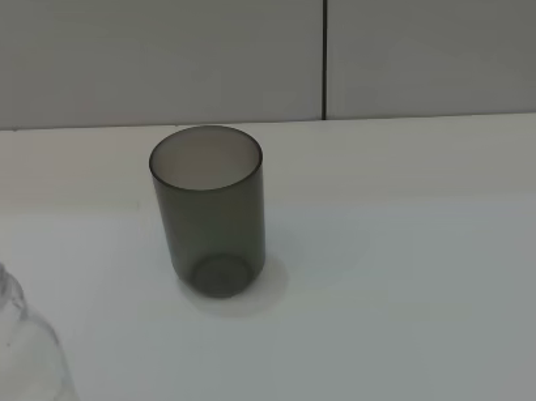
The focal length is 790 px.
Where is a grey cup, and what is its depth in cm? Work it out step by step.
Location: (204, 166)
Edge pixels: (204, 126), (209, 295)
Apparent size = √((209 - 204)² + (295 - 126)²) = 169 px
True size ≈ 11.5 cm
Depth = focal length × true size / apparent size = 790 × 11.5 / 169 = 53.8 cm
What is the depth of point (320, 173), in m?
0.661
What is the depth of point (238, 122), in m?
0.722
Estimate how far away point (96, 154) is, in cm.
68.2
